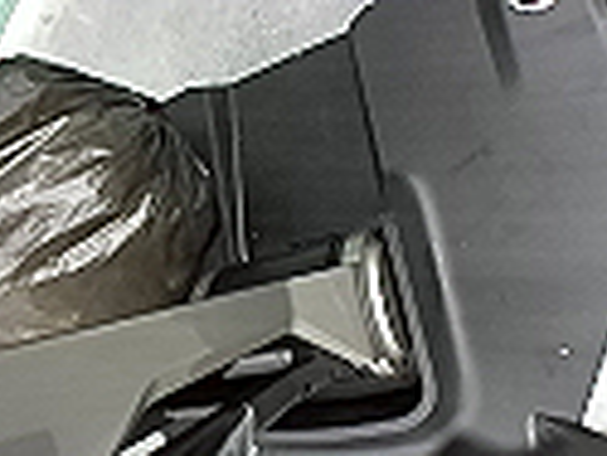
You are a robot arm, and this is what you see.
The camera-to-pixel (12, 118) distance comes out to 32cm.
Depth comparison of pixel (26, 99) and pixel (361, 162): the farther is pixel (361, 162).
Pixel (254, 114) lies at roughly 51cm from the camera.
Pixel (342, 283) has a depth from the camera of 31cm.
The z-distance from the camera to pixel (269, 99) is 50cm.
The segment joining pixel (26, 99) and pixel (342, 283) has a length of 26cm.
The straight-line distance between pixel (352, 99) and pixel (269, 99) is 10cm.
